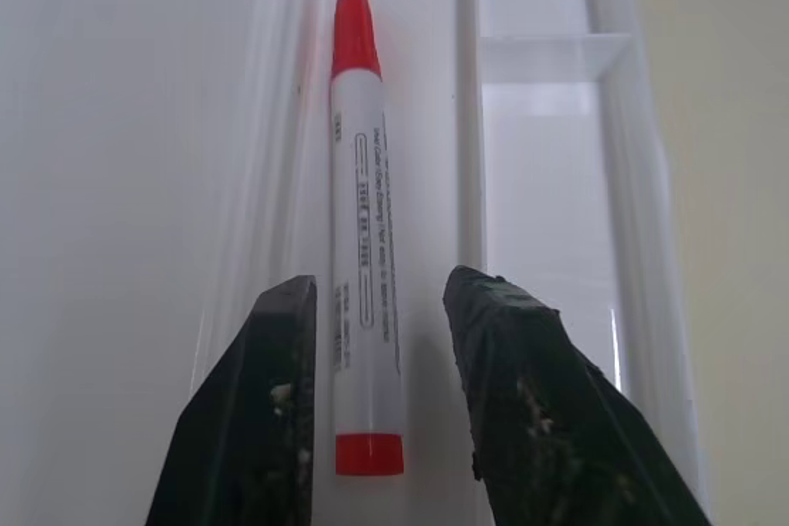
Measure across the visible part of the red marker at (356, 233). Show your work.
Real size ≈ 1.3 cm
Edge pixels: (333, 234), (391, 232)
Apparent size = √((391 - 333)² + (234 - 232)²) = 58 px
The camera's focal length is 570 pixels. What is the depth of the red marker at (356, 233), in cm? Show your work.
Depth = focal length × real size / apparent size = 570 × 1.3 / 58 = 12.8 cm
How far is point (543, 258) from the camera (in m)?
0.127
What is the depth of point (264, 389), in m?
0.066
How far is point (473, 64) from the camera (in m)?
0.150
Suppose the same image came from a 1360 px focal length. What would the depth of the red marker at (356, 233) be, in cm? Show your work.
Depth = focal length × real size / apparent size = 1360 × 1.3 / 58 = 30.5 cm
